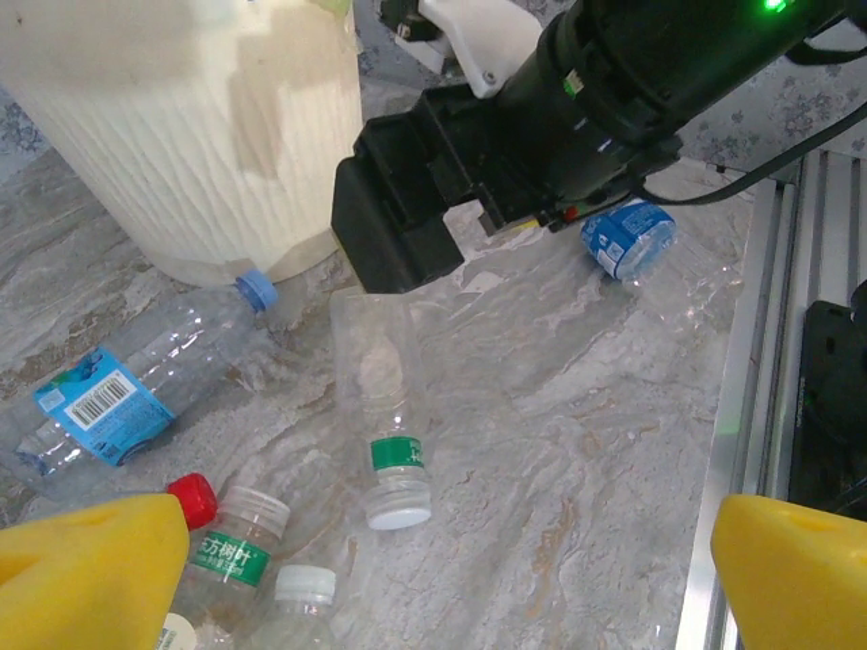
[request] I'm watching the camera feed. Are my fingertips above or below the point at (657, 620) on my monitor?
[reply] above
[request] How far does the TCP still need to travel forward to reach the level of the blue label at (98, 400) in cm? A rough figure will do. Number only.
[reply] 20
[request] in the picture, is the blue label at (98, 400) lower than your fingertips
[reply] no
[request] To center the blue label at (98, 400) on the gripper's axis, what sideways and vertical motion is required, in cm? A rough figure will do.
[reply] 22 to the left; 11 down
